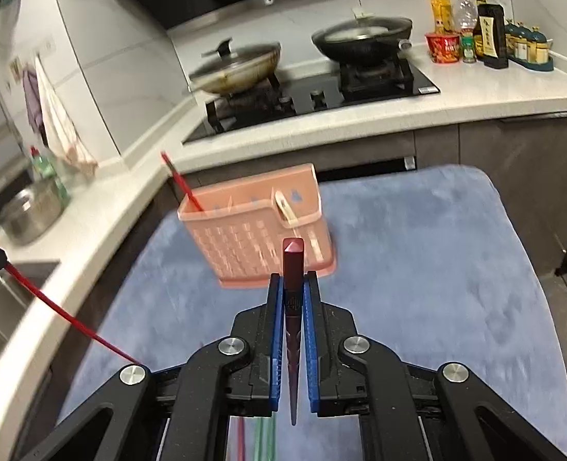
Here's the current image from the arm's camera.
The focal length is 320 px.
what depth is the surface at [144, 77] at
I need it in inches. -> 38.2 inches
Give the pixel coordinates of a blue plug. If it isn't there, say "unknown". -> unknown
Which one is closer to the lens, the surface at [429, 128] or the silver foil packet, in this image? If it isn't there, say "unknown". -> unknown
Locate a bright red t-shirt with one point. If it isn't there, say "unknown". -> unknown
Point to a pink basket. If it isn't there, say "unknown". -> [257, 235]
